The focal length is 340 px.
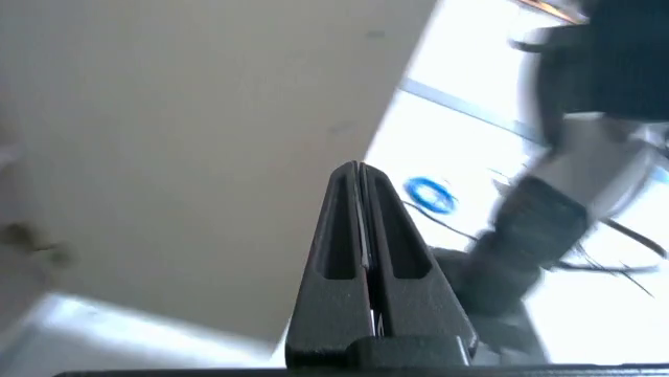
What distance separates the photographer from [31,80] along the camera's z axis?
34.0 cm

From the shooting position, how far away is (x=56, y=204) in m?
0.440
